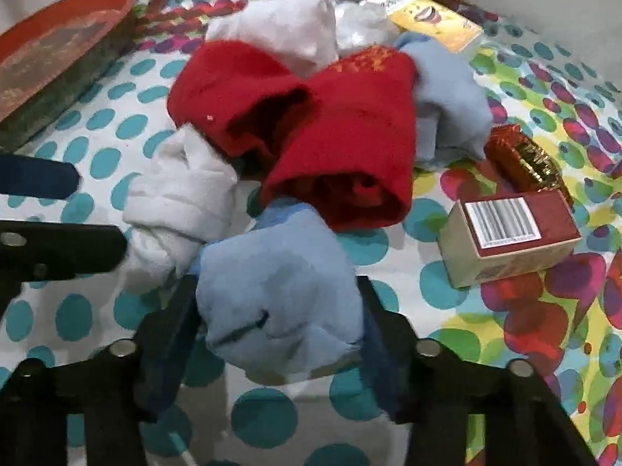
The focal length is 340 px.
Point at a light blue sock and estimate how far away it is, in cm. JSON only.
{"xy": [280, 308], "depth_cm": 9.0}
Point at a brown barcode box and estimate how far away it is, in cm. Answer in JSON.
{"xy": [498, 236], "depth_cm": 10.7}
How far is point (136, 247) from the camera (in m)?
0.12
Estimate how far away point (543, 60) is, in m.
0.22
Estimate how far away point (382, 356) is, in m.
0.07
